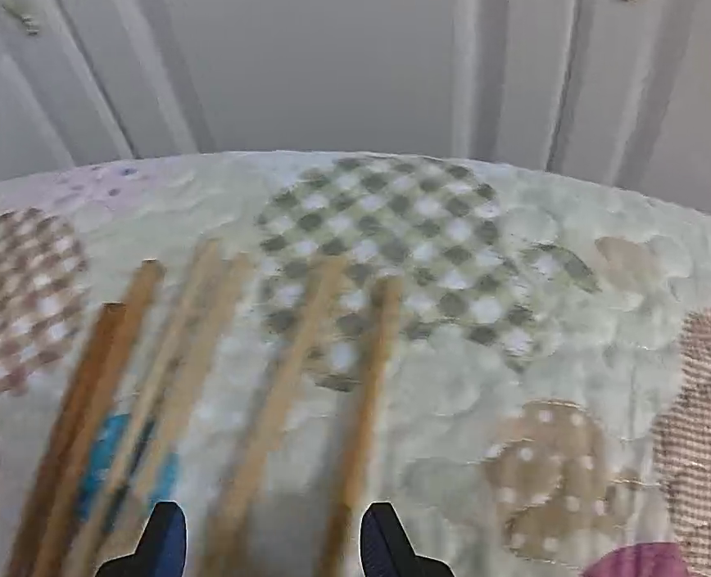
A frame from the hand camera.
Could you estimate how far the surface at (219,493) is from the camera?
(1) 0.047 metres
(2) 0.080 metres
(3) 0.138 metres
3
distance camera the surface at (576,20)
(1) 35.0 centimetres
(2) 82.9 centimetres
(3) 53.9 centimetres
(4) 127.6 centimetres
1
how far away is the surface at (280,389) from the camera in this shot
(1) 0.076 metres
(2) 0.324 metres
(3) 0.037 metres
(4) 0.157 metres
4
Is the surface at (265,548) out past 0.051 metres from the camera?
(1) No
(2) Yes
2
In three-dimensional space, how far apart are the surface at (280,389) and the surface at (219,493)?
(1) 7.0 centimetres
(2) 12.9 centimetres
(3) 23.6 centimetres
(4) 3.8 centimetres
4
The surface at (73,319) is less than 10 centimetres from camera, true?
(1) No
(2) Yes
1
